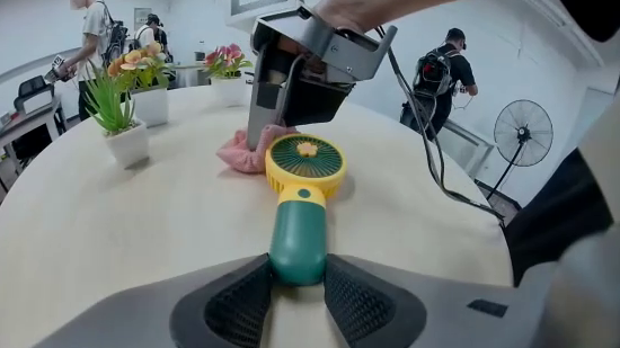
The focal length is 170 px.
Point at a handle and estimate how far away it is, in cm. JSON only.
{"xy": [299, 252], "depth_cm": 9.7}
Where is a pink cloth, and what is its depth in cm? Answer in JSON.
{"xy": [236, 154], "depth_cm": 18.0}
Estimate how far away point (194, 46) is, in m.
3.011
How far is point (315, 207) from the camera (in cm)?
11.4
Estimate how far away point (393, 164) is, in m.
0.269
